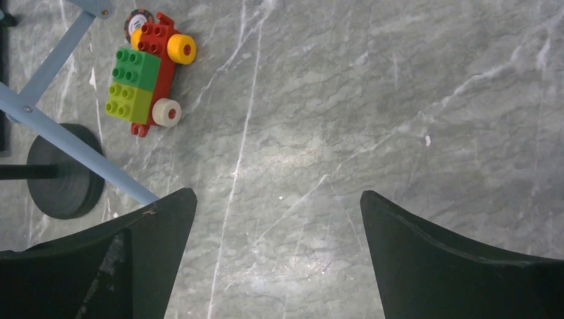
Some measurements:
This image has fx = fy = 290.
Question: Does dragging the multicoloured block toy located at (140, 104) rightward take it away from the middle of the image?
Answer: No.

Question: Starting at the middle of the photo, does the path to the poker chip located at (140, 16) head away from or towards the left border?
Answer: Towards.

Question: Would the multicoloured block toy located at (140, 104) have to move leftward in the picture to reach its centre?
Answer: No.

